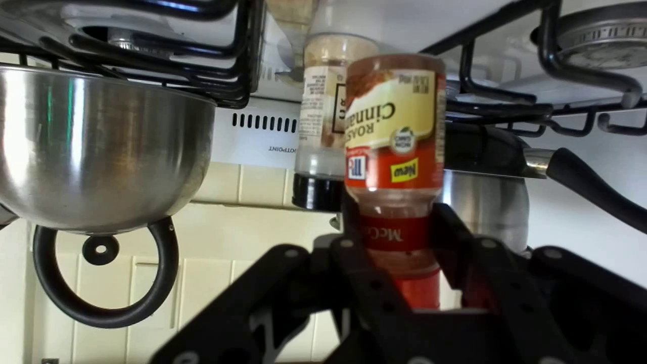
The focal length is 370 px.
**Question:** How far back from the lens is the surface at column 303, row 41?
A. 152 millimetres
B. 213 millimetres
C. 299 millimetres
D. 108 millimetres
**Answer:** B

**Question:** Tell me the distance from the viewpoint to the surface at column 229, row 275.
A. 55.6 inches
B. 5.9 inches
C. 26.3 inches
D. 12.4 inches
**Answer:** C

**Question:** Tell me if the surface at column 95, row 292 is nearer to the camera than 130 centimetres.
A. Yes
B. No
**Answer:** A

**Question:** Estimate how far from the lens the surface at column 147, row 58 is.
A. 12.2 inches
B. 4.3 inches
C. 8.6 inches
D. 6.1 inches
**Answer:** C

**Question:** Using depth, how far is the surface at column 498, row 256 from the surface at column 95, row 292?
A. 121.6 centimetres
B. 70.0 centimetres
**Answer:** B

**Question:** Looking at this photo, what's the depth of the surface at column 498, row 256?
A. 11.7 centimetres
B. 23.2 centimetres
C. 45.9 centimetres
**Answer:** A

